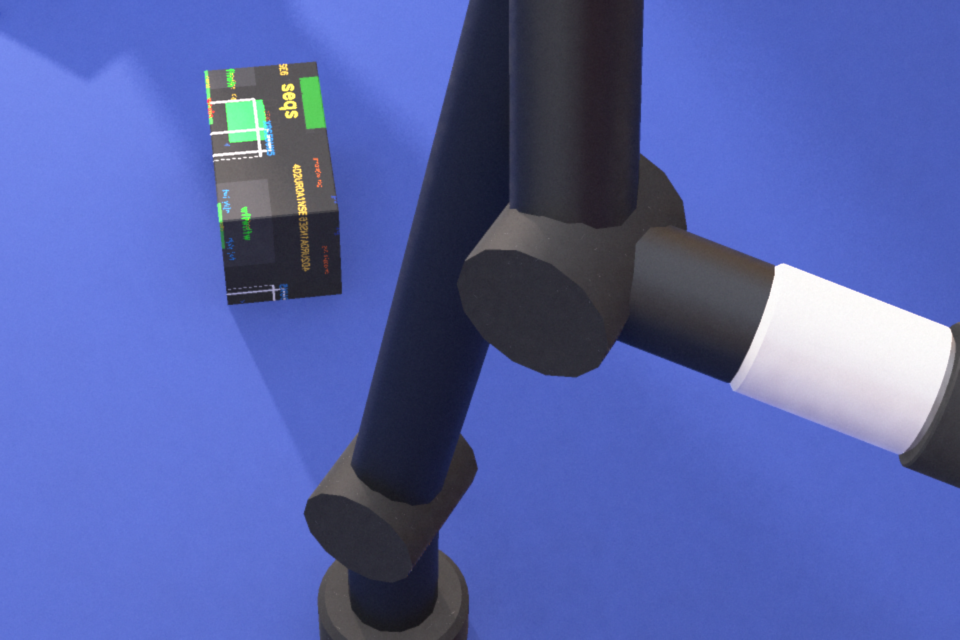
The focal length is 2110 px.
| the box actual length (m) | 0.15 |
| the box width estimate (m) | 0.07 |
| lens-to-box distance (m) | 1.26 |
